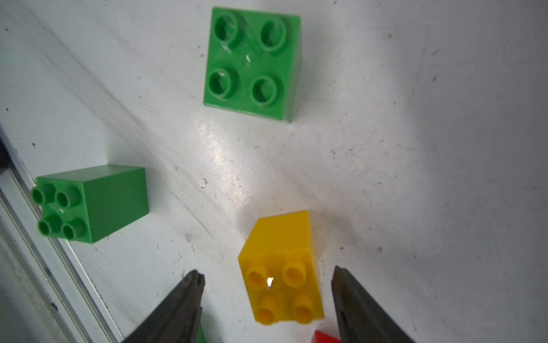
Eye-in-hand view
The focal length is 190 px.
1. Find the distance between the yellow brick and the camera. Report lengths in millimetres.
79 mm.
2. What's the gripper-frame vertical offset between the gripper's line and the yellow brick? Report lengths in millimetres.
Up by 20 mm.
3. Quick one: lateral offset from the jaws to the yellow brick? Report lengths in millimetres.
Right by 6 mm.
